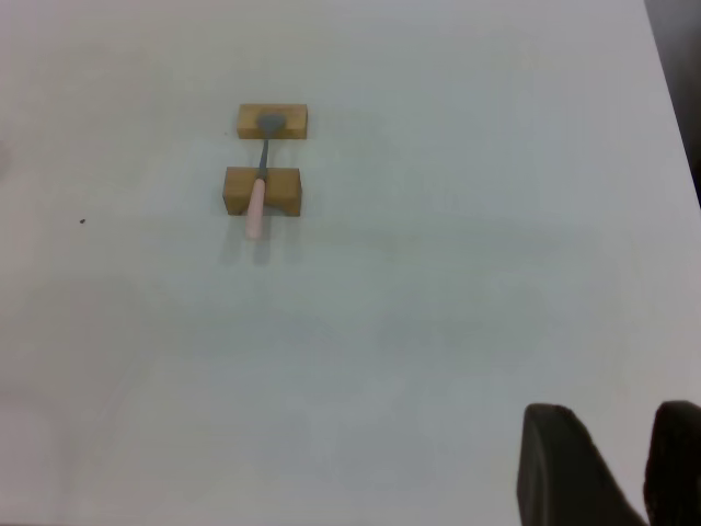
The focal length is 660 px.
[request] does the pink spoon @ x=259, y=185 sit further than 410mm away from the lens
(yes/no)
[reply] yes
[request] Camera distance of pixel x=222, y=195?
[reply] roughly 542mm
[request] Is pixel x=370, y=471 or is pixel x=441, y=236 the farther one from the camera?
[reply] pixel x=441, y=236
[request] I'd like the distance from the camera to pixel x=464, y=311.
[reply] roughly 519mm
